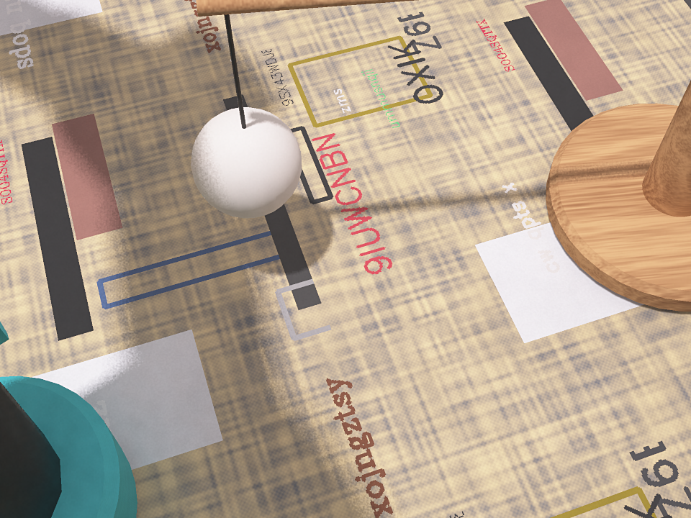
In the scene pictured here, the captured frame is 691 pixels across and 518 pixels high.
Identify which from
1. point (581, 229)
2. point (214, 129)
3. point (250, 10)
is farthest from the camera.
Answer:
point (581, 229)

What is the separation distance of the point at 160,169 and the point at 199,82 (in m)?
0.05

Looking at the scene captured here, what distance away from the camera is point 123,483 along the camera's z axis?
0.28 metres

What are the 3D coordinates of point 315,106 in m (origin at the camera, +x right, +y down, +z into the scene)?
(-0.014, -0.070, 0.403)

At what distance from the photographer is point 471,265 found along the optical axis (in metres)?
0.36

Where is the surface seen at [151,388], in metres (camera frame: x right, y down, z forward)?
(-0.073, 0.049, 0.329)

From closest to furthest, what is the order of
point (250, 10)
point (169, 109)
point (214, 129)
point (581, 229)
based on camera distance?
point (250, 10), point (214, 129), point (581, 229), point (169, 109)

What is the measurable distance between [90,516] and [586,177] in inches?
9.15

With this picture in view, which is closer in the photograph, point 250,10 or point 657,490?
point 250,10

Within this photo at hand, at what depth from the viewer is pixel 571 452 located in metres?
0.32

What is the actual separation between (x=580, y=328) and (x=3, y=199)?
0.25 metres

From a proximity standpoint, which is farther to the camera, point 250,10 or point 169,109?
point 169,109

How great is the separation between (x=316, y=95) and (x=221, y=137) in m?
0.12

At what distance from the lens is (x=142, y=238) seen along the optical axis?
0.36 m

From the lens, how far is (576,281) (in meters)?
0.35

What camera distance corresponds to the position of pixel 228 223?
0.37 m

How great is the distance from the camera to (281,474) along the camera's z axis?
0.31m

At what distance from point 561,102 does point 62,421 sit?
0.26m

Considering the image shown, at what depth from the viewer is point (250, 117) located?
301 millimetres

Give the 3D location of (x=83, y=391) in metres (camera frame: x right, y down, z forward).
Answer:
(-0.099, 0.050, 0.329)

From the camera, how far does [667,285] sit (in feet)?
1.10

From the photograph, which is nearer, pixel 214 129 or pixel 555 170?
pixel 214 129

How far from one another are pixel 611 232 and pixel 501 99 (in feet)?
0.30
